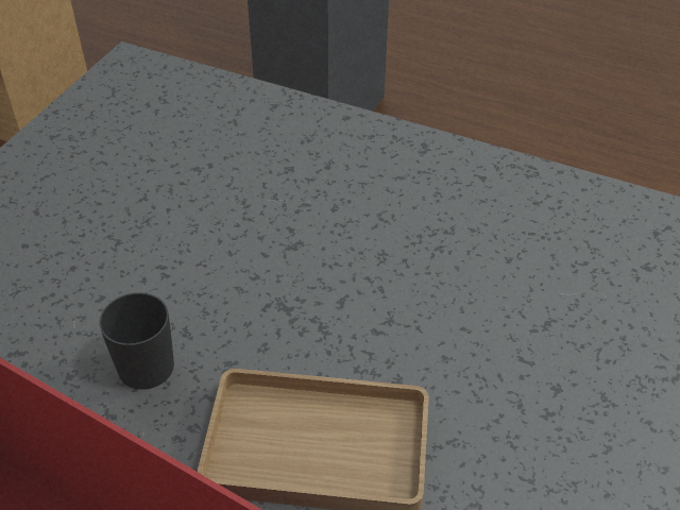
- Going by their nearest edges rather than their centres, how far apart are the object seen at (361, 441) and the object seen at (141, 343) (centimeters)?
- Approx. 3.8 cm.
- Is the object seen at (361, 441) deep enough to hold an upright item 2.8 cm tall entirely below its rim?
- No.
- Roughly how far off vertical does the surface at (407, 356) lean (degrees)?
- Approx. 90°.
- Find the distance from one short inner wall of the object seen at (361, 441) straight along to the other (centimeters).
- Approx. 13.0 cm.
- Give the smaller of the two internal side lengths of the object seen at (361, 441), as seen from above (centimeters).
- Approx. 7.9 cm.
